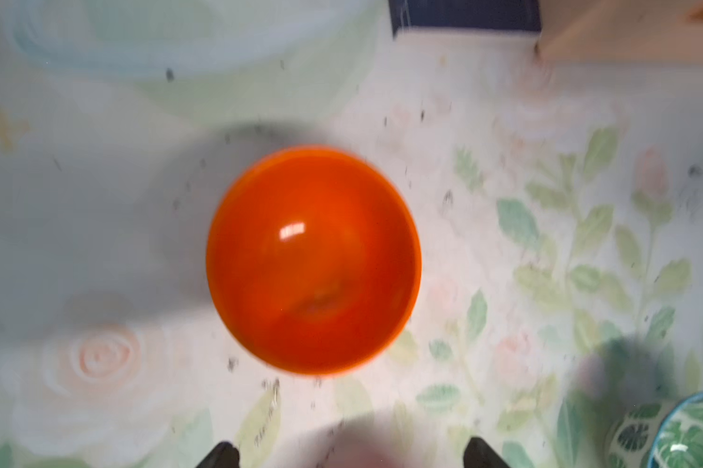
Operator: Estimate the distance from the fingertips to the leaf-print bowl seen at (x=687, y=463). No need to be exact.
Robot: 34cm
